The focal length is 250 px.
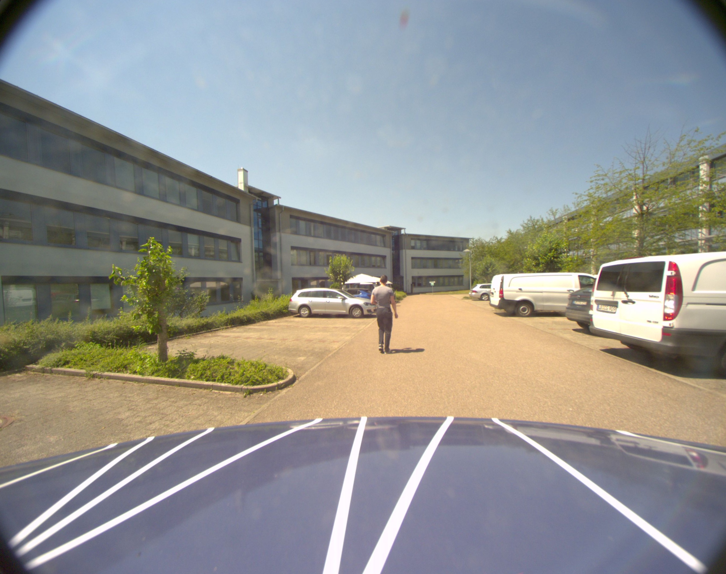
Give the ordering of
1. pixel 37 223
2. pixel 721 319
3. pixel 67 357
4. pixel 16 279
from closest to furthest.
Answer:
1. pixel 721 319
2. pixel 67 357
3. pixel 16 279
4. pixel 37 223

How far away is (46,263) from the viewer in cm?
1044

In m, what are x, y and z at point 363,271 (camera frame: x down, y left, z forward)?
(-2.54, 0.08, 35.15)

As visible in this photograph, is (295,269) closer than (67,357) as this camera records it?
No

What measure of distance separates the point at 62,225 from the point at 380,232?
31.8 meters

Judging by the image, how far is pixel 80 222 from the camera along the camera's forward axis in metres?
11.6

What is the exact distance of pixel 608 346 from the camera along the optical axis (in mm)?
4820

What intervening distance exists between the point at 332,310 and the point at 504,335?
293 inches

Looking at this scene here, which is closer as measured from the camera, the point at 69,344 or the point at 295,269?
the point at 69,344

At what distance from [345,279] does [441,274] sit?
34817 mm

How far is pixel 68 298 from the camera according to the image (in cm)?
1121

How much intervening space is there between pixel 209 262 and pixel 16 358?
14372 mm

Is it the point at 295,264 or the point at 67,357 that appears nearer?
the point at 67,357

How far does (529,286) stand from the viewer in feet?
35.2

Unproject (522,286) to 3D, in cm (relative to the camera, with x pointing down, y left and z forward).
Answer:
(-12, -670, 1080)

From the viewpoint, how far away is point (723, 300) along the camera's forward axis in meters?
3.60

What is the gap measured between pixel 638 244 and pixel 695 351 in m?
18.6

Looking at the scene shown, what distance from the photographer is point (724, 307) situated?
3577 millimetres

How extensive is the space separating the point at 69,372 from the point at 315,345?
4.80 m

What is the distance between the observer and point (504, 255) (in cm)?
3115

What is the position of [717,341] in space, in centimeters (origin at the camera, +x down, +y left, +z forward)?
(72, -495, 358)

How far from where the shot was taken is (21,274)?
9793 millimetres

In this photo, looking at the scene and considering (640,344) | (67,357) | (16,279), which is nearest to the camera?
(640,344)
